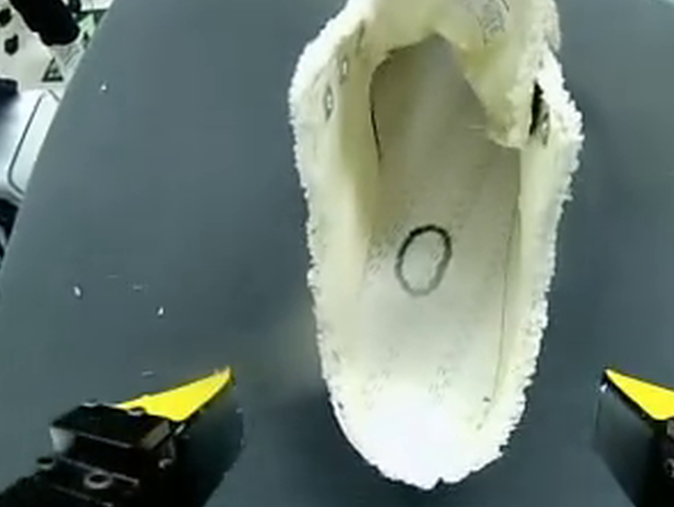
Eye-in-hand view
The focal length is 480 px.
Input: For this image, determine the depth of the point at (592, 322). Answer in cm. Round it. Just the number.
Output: 20
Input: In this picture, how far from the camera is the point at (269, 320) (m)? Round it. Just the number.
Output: 0.21
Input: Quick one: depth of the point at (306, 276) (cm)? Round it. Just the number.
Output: 22
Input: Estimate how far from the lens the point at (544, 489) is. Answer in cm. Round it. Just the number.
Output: 18
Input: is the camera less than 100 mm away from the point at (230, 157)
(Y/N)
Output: N
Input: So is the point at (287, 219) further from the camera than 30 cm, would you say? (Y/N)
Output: N
